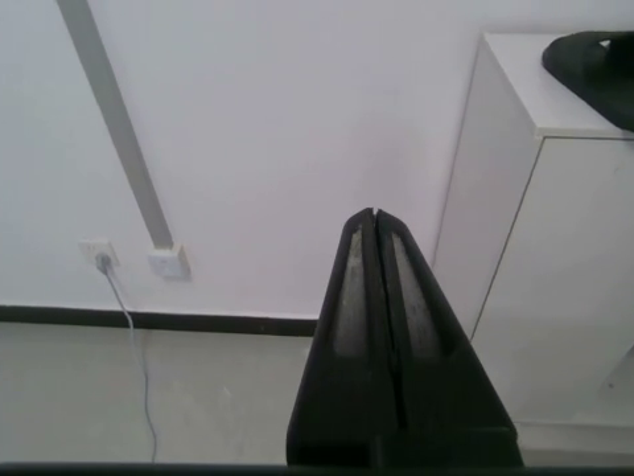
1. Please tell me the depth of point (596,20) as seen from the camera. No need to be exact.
48 cm
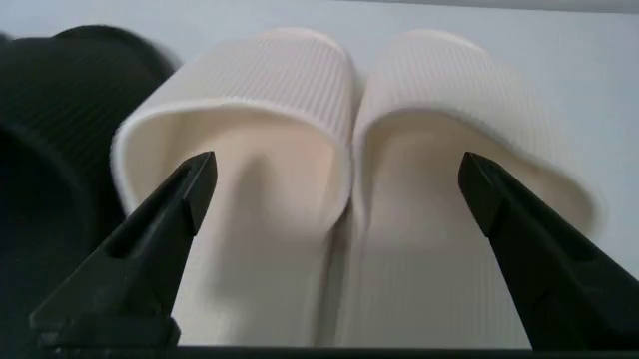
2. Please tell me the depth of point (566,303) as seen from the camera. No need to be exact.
7 cm
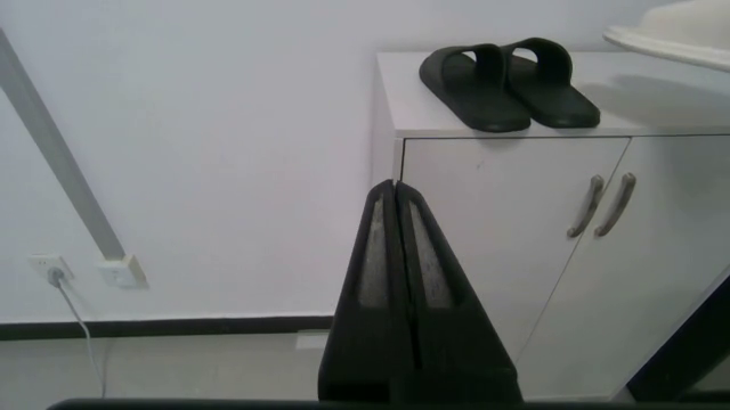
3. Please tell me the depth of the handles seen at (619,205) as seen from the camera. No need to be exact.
36 cm
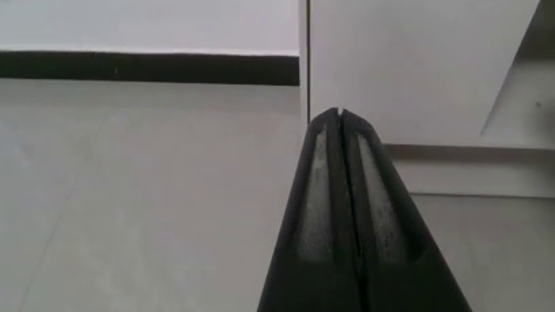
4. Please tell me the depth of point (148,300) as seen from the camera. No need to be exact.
56 cm
